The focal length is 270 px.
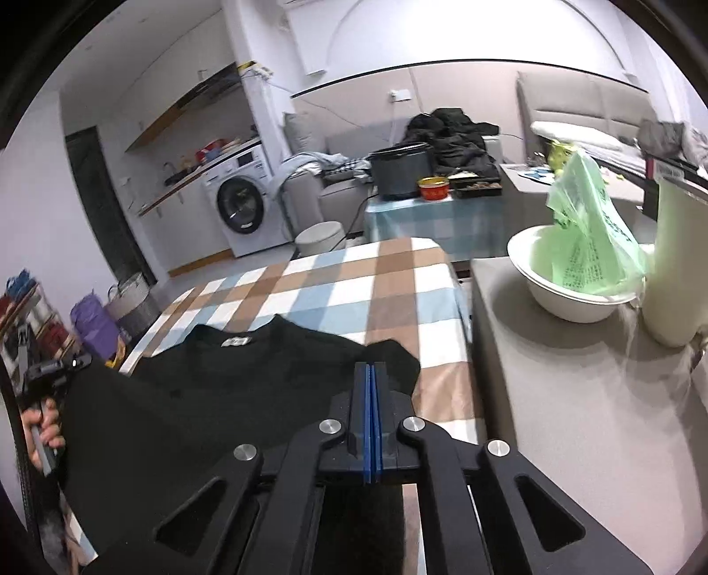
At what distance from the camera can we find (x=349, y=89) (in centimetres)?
210.1

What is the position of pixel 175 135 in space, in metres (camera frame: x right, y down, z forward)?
(-2.425, -2.193, 2.338)

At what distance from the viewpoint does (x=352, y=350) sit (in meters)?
0.305

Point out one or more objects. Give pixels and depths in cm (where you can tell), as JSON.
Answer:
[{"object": "pale jug", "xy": [677, 265]}, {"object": "white bowl", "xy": [569, 295], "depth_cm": 16.3}, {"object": "grey counter", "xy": [575, 420], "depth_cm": 13.3}, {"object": "black knit sweater", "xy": [248, 380], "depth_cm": 31.1}]

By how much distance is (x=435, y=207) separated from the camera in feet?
3.407

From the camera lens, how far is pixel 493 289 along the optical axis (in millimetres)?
265

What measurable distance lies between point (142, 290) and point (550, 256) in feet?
6.953

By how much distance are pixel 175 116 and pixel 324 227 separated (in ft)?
8.785

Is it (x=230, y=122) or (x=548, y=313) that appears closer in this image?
(x=548, y=313)

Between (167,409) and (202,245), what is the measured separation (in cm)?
294.3

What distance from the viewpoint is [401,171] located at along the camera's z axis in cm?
112.8

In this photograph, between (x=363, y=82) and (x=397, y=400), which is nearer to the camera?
(x=397, y=400)

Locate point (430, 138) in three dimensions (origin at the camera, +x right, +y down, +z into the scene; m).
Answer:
(0.398, -0.996, 1.361)

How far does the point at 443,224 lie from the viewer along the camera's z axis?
3.491ft

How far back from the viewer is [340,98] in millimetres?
2165

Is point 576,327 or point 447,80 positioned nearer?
point 576,327

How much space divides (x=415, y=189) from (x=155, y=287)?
135.91 inches

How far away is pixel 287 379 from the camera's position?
0.973ft
